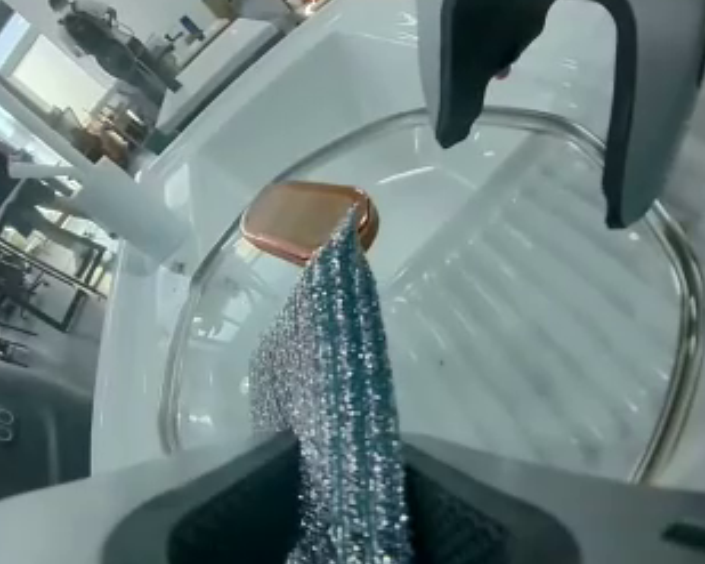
Operator: Nearer to camera: the scourer @ 341,407, or the surface at 496,158?
Robot: scourer @ 341,407
Operator: I need to know: is the surface at 124,325 nearer the camera than the surface at 199,67 is?
Robot: yep
Operator: How far away does the surface at 227,92 sit from the point where this was shot? (in cm) Number only.
Robot: 48.3
Operator: If you stretched a string from the surface at 441,270 straight to the scourer @ 341,407, how long would it be? (in cm) Number only.
Robot: 13.8
